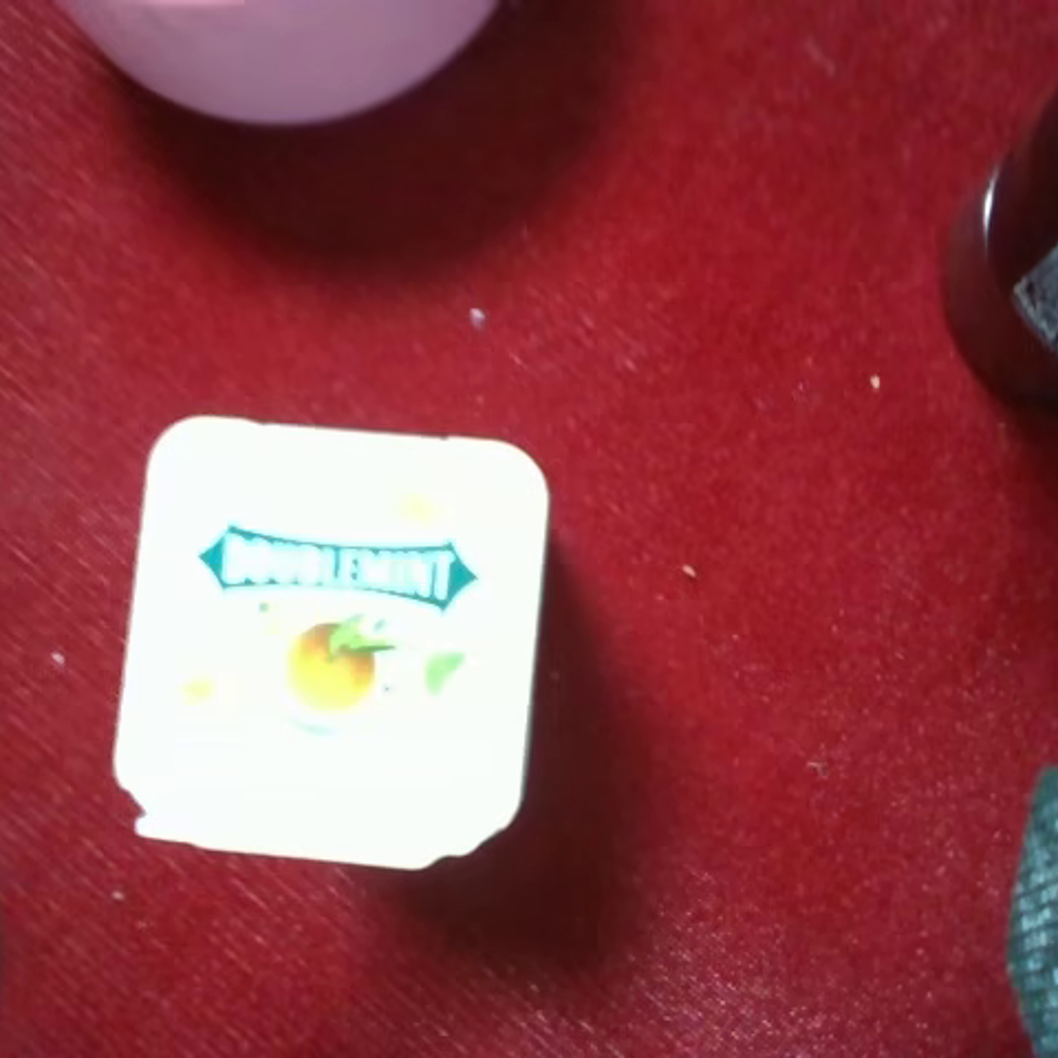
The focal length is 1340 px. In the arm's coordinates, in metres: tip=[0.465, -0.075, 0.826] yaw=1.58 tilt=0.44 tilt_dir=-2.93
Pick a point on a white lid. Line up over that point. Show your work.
White lid: at (331, 662)
Going straight down, the gripper lands at: (492, 839)
Offset right in the picture ≈ -0.016 m
Offset up in the picture ≈ 0.017 m
Picture right, in the arm's axes = (cos(yaw), sin(yaw)) = (cos(1.58), sin(1.58)) = (-0.009, 1.000)
Picture up, in the arm's axes = (-sin(yaw), cos(yaw)) = (-1.000, -0.009)
Move = offset right × picture right + offset up × picture up = -0.016 × (-0.009, 1.000) + 0.017 × (-1.000, -0.009) = (-0.017, -0.016) m
New position = tip + move = (0.465, -0.075) + (-0.017, -0.016) = (0.448, -0.091) m
Distance to move = √((-0.017)² + (-0.016)²) = 0.023 m
Already lined up (within 0.02 m)? 0.023 ≥ 0.02, so no
